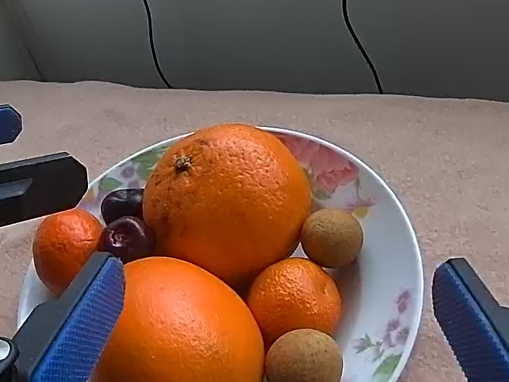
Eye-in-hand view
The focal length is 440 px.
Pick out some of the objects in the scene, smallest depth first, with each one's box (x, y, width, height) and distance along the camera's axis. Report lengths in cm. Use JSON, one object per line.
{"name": "large orange fruit", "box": [247, 257, 95, 89], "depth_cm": 15.5}
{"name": "large orange fruit", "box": [143, 124, 168, 162], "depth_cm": 16.6}
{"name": "large orange fruit", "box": [32, 208, 71, 88], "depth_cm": 16.6}
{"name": "dark red grape", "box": [97, 216, 58, 47], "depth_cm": 16.7}
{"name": "brown longan fruit", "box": [301, 208, 62, 60], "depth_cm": 17.0}
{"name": "dark red grape", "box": [101, 188, 42, 35], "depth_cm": 20.2}

